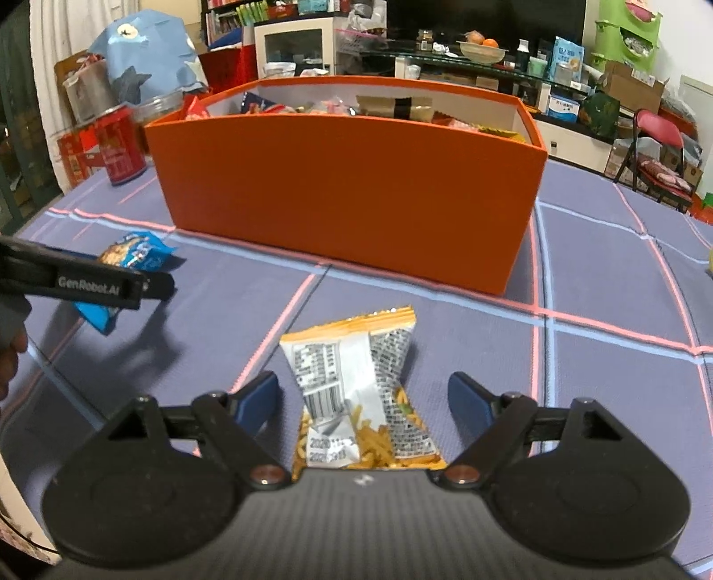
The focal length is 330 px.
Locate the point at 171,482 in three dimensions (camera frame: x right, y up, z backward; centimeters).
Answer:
(-3.7, -3.5, -4.7)

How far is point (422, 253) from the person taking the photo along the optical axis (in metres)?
0.201

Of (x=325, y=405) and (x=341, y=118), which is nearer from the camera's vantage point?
(x=325, y=405)

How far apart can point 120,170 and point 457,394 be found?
49.9 cm

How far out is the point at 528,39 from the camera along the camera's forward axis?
107.7 cm

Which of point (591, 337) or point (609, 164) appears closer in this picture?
point (591, 337)

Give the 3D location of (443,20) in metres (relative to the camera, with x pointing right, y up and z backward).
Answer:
(0.373, 1.368, -1.191)

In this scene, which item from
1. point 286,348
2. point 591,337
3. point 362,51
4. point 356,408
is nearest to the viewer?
point 356,408

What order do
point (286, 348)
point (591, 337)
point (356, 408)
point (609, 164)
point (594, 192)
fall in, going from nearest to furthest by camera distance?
point (356, 408) → point (286, 348) → point (591, 337) → point (594, 192) → point (609, 164)

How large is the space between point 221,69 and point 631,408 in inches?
80.46

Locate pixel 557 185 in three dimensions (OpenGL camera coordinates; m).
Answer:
(0.229, 0.134, -0.340)

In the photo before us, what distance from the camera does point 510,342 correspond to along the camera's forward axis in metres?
0.179

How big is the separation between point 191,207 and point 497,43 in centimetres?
163.4

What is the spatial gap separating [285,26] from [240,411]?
1.868 m

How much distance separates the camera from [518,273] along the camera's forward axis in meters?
0.223

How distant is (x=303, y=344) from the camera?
15.2 cm

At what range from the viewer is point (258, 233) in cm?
23.5

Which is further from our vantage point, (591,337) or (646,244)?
(646,244)

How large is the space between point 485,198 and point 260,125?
0.135 m

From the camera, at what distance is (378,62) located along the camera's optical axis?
4.501ft

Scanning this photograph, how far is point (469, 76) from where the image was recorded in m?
1.236

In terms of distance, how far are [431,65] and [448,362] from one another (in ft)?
5.237

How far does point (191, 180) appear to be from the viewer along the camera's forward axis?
218 mm
